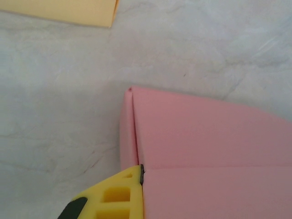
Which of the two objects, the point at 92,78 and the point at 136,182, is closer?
the point at 136,182

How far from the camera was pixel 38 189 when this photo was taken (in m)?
0.141

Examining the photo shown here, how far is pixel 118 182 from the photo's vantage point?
7.3 cm

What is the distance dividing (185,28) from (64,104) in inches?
7.73

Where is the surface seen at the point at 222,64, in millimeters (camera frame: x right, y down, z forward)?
(115, -66, 257)

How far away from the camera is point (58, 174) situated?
5.83 inches

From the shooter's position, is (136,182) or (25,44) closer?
(136,182)

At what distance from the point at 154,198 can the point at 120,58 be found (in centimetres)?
17.1

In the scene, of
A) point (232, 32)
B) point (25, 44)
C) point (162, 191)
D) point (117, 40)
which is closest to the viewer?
point (162, 191)

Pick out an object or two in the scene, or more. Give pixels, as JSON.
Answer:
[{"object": "box", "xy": [205, 146]}]

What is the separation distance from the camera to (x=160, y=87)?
209 millimetres

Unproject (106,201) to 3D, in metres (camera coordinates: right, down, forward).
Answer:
(-0.014, 0.035, 0.069)

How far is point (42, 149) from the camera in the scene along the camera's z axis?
15.0cm

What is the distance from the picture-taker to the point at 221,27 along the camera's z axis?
0.285 metres

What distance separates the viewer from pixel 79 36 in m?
0.196

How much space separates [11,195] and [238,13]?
40.0 centimetres

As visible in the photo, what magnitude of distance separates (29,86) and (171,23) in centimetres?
19.5

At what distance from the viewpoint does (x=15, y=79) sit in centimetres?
16.1
